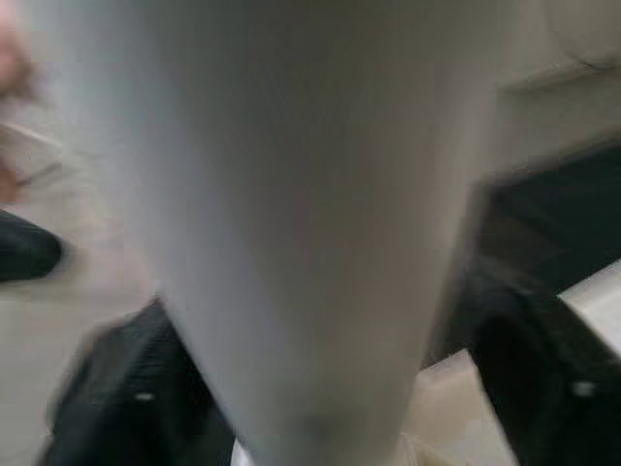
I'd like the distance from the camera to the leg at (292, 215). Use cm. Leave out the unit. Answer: 3.9
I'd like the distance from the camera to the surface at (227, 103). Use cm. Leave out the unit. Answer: 3.3
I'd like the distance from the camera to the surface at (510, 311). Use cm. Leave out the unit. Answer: 6.8
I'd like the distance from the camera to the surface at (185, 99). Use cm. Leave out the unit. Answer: 3.3
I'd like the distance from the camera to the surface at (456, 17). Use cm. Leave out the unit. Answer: 3.1
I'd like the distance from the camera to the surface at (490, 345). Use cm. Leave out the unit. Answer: 7.7
